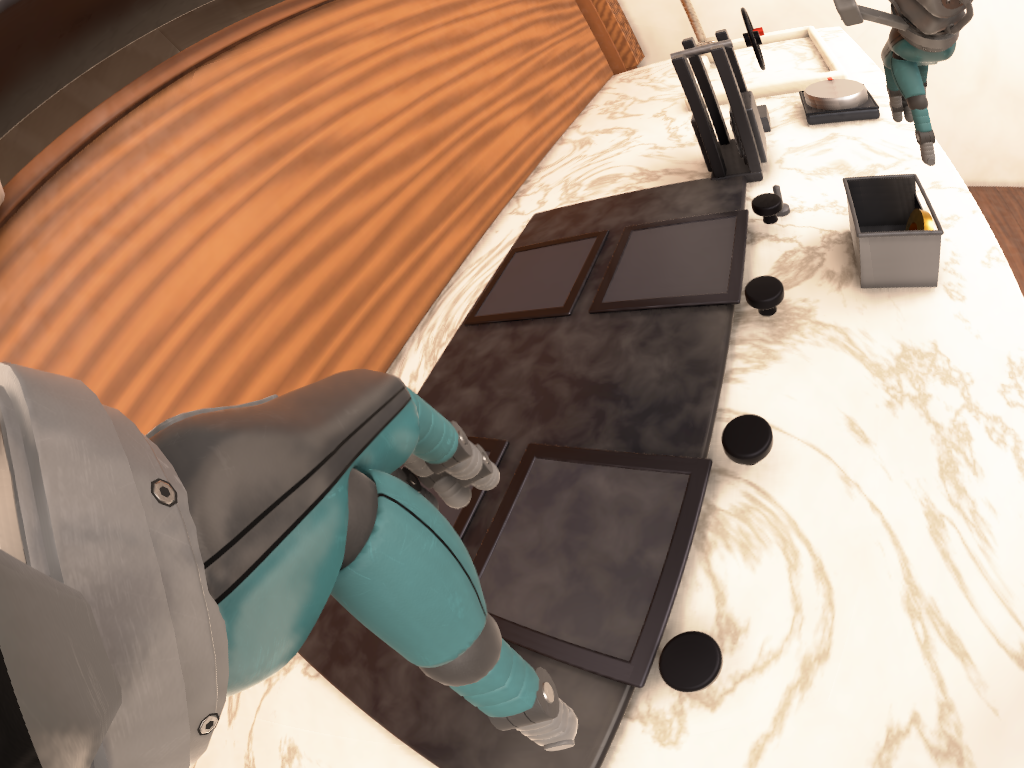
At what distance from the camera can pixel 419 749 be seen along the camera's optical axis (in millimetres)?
351

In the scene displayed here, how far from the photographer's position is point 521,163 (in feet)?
4.003

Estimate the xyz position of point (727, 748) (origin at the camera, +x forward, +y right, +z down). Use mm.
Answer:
(255, 165, 280)

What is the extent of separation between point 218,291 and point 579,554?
64.0 centimetres

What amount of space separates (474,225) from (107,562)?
1.122m

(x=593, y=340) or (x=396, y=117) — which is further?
(x=396, y=117)

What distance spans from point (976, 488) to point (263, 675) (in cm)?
49.1

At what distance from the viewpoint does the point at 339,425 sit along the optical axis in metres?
0.090

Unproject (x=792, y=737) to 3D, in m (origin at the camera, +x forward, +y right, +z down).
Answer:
(0.234, 0.210, 0.265)

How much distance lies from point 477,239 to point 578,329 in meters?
0.542

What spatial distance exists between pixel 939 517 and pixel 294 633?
455 mm

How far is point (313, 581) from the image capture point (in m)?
0.064

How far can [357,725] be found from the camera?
0.414m

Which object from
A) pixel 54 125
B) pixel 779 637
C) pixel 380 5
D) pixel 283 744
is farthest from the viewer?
pixel 380 5

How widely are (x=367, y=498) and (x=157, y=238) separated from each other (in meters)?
0.716

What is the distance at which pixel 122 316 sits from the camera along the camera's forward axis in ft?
1.647

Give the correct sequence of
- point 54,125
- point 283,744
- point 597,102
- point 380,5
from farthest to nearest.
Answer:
point 597,102, point 380,5, point 54,125, point 283,744

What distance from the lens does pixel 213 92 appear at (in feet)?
1.857

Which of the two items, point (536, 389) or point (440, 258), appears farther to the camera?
point (440, 258)

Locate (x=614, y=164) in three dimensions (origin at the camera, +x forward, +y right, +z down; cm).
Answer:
(103.0, 24.9, -53.2)

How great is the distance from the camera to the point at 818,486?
14.04 inches

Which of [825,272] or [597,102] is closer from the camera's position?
[825,272]

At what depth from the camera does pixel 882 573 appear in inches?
10.83
